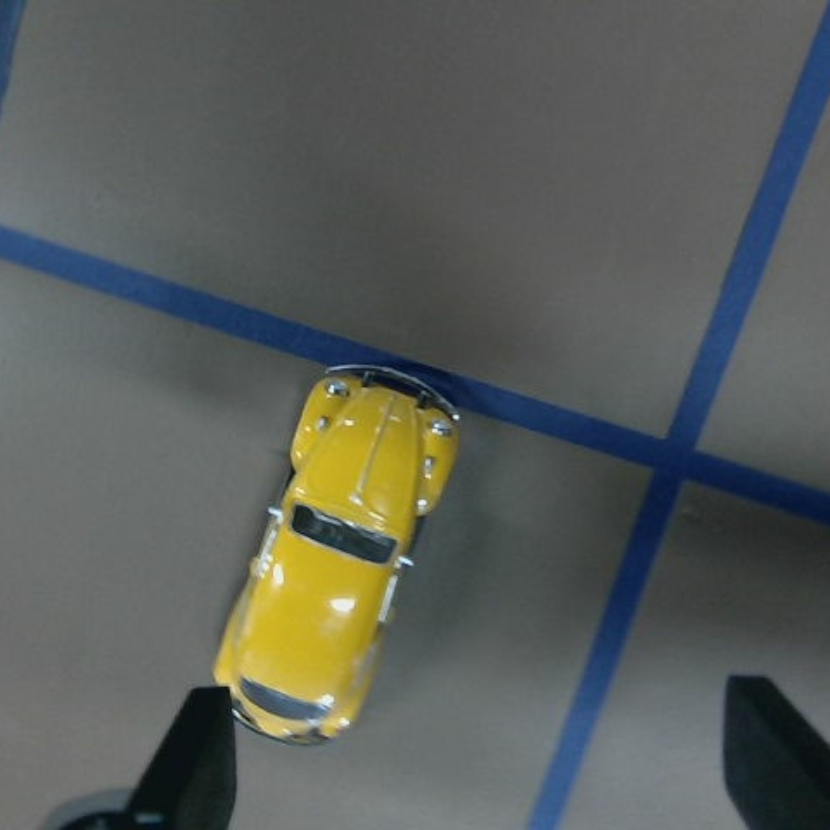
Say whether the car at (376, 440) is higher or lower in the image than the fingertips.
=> higher
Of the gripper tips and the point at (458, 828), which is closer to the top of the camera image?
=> the gripper tips
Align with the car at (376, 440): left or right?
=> left
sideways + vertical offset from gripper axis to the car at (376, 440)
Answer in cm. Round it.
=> left 2; up 5
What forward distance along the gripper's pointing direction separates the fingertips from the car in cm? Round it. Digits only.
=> 6
